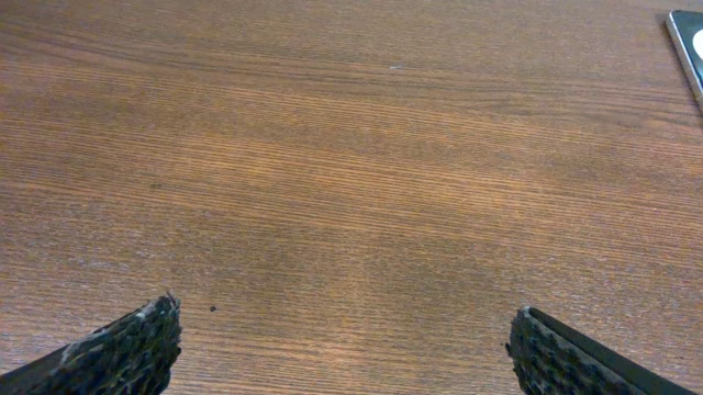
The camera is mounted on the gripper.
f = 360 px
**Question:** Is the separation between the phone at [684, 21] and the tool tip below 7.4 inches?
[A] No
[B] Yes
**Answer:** [A] No

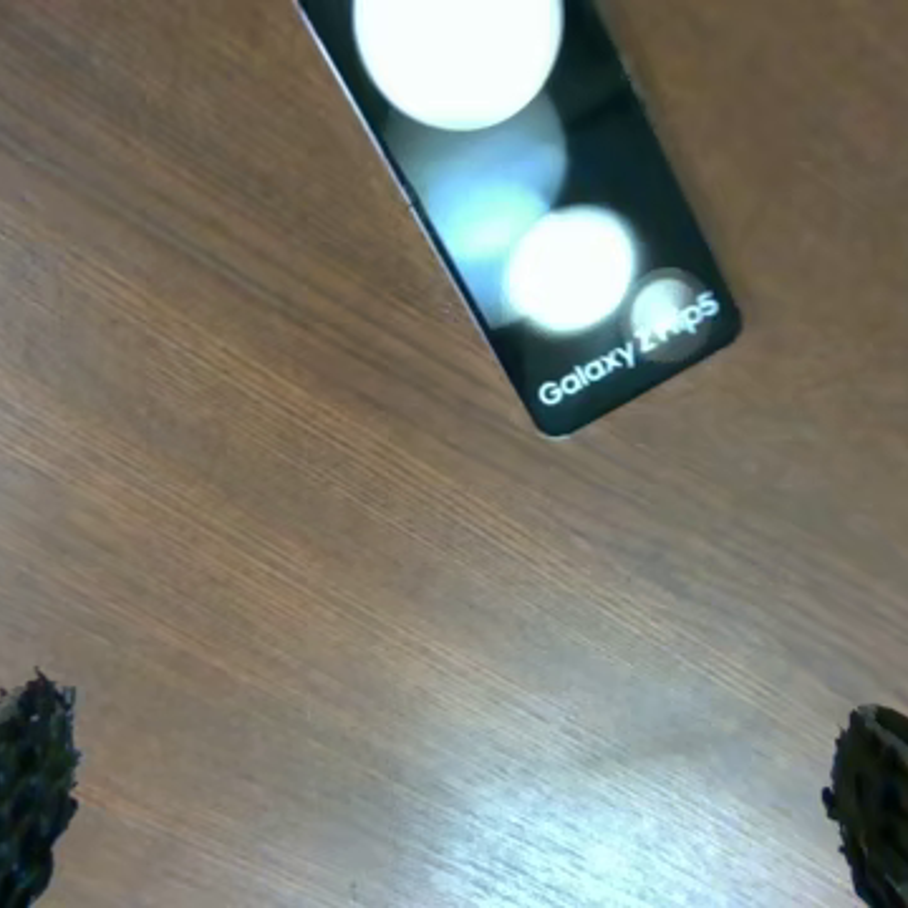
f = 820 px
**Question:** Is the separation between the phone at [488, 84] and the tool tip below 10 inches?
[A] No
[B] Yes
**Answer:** [B] Yes

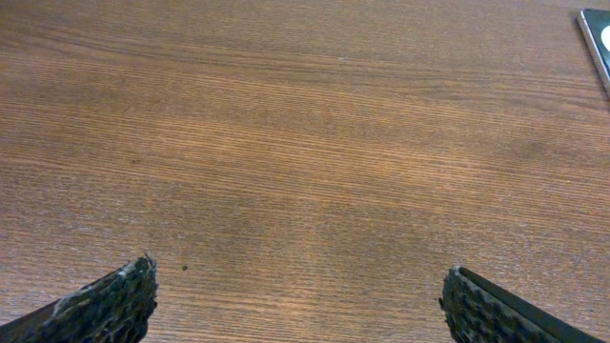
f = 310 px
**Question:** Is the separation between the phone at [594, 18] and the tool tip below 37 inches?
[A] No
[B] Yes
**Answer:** [B] Yes

